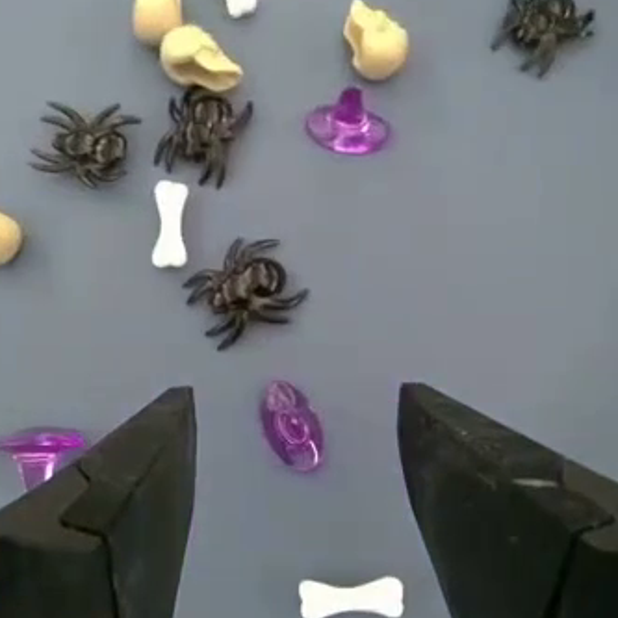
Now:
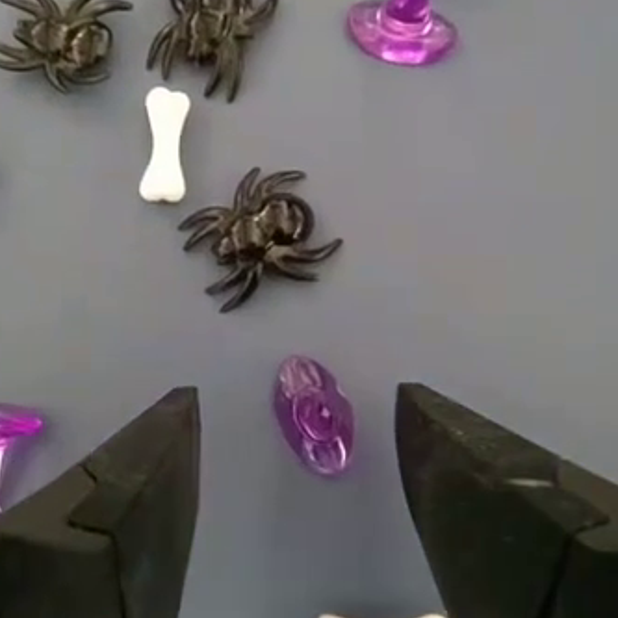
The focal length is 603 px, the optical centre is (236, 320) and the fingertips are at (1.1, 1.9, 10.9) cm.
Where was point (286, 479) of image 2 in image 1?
[272, 475]
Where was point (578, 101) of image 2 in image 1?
[489, 177]
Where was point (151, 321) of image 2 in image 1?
[163, 359]
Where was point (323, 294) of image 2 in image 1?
[297, 333]
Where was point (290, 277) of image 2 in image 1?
[268, 321]
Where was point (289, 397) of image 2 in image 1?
[271, 412]
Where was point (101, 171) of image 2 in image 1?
[121, 246]
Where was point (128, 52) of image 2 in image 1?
[140, 154]
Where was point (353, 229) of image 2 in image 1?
[318, 282]
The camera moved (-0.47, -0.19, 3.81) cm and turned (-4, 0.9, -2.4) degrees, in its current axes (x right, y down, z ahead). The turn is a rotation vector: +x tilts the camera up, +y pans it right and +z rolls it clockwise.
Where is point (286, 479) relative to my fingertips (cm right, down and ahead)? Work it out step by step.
Same point in image 1: (272, 475)
Lens distortion: small
With the camera's turn undone = (272, 475) rotated by (4, -0.9, 2.4) degrees = (256, 432)
Shift in y = 432 - 479 = -47 px
Pixels from centre = 432 - 320 = 112 px
Depth = (focal length * move down - pixels from centre * move ahead) / shift = (603 * (-0.19) - 112 * 3.81) / (-47) = (-114.57 - 426.72) / (-47) = -541.29 / (-47) = 11.5 cm
Right of the camera = (x - centre x) * depth / focal length = (286 - 236) * 11.5 / 603 = 1.0 cm
Down from the camera = (y - centre y) * depth / focal length = (479 - 320) * 11.5 / 603 = 3.0 cm
Offset = (right, down, depth) - fingertips = (1.0, 3.0, 11.5) - (1.1, 1.9, 10.9) = (-0.1, 1.1, 0.6) cm
If I closed now, would that point be between the fingertips? maybe
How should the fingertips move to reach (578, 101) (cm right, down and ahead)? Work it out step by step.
Same point in image 1: (489, 177)
Lens distortion: small
With the camera's turn undone = (489, 177) rotated by (4, -0.9, 2.4) degrees = (489, 144)
Shift in x = 489 - 578 = -89 px
Pixels from centre = 489 - 236 = 253 px
Depth = (focal length * move right - pixels from centre * move ahead) / shift = (603 * (-0.47) - 253 * 3.81) / (-89) = (-283.41 - 963.93) / (-89) = -1247.34 / (-89) = 14.0 cm
Right of the camera = (x - centre x) * depth / focal length = (578 - 236) * 14.0 / 603 = 7.9 cm
Down from the camera = (y - centre y) * depth / focal length = (101 - 320) * 14.0 / 603 = -5.1 cm
Offset = (right, down, depth) - fingertips = (7.9, -5.1, 14.0) - (1.1, 1.9, 10.9) = (6.8, -7.0, 3.1) cm
If I closed now, would that point be between the fingertips? no
